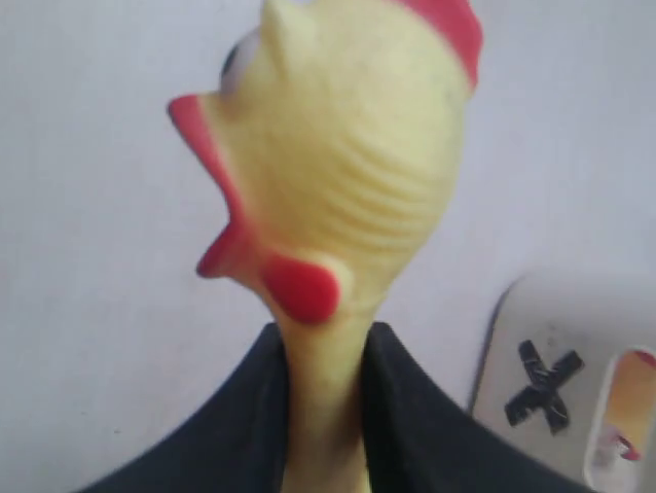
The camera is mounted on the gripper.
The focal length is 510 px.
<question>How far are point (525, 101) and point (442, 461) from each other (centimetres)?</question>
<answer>34.7 cm</answer>
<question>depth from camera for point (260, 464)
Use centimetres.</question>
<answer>6.8 cm</answer>
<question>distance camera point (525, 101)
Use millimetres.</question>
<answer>361 mm</answer>
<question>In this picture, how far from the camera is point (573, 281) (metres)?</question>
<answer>0.331 m</answer>
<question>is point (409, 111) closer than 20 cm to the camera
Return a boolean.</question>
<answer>true</answer>
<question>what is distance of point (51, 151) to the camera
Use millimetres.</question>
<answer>217 mm</answer>
